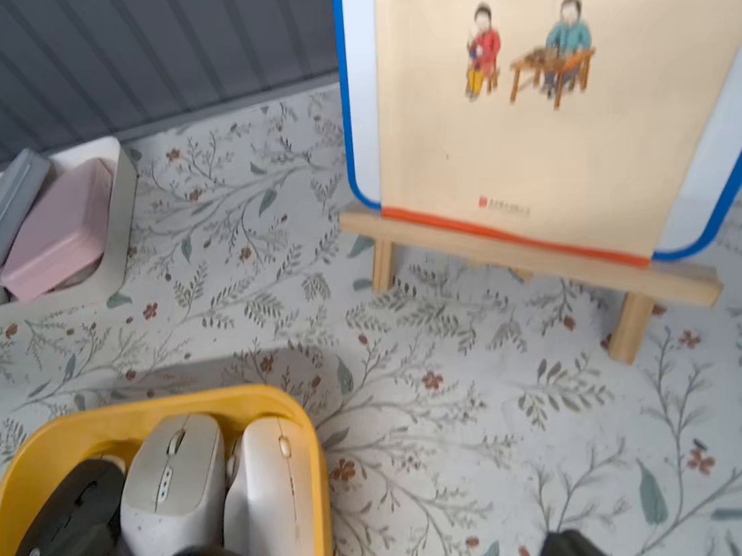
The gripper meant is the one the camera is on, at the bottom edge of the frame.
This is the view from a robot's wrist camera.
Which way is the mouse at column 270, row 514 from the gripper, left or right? Easy: left.
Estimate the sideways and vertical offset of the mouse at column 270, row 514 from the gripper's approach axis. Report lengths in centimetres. Shift 3.9 cm to the left and 15.9 cm down.
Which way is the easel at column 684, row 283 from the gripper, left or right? Easy: right.
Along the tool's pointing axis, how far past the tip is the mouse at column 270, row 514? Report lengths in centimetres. 13.8 cm.
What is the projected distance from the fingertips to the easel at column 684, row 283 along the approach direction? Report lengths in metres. I'd say 0.158 m.
